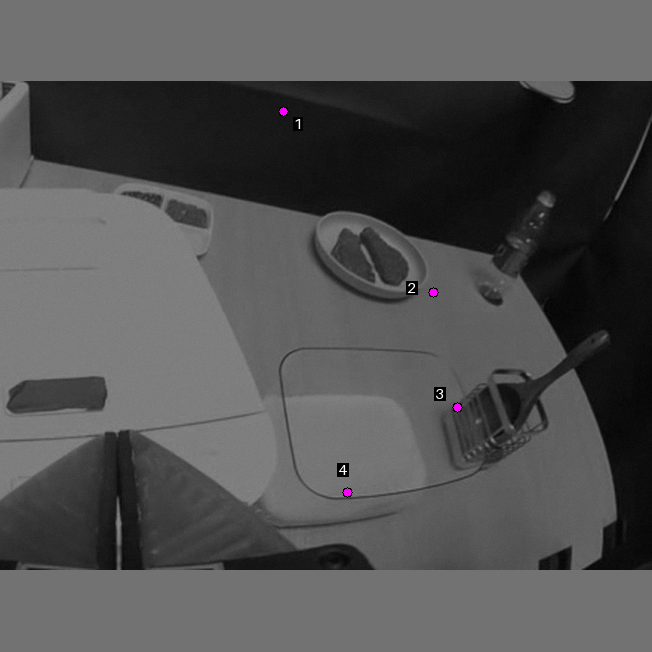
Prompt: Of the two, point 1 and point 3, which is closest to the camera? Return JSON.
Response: {"estimate": "point 3"}

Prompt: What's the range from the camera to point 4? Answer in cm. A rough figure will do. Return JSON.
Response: {"estimate_cm": 40}

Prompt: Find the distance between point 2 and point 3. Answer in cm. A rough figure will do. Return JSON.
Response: {"estimate_cm": 25}

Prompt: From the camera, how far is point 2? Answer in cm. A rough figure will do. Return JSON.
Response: {"estimate_cm": 72}

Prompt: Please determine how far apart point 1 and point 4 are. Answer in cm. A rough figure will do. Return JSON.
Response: {"estimate_cm": 64}

